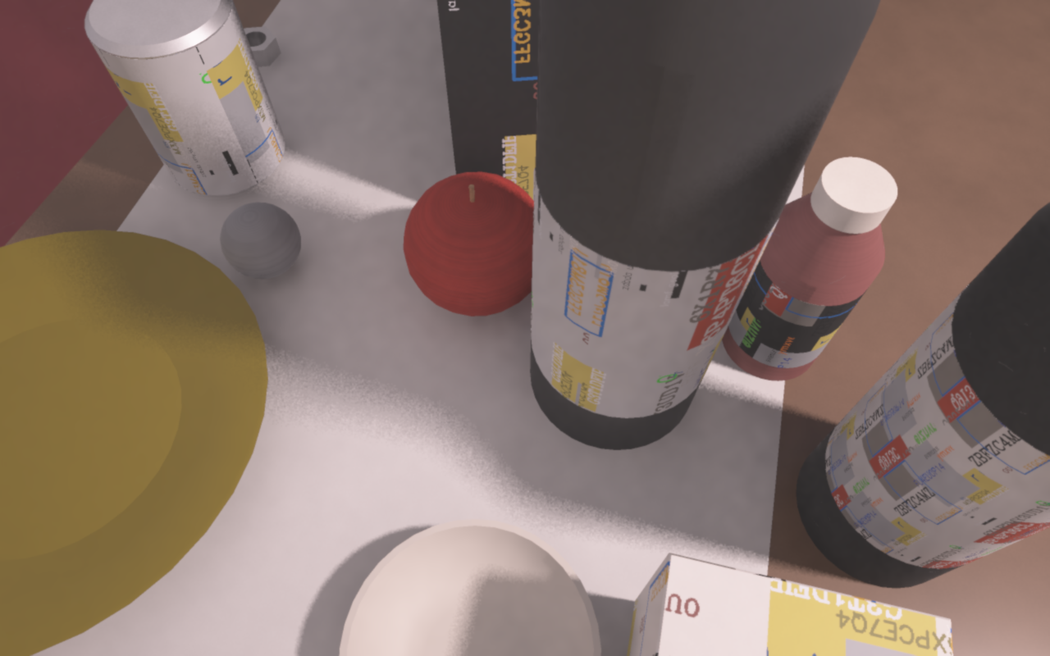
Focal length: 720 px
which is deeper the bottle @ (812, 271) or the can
The can
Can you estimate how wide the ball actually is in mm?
41 mm
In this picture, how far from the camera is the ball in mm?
386 mm
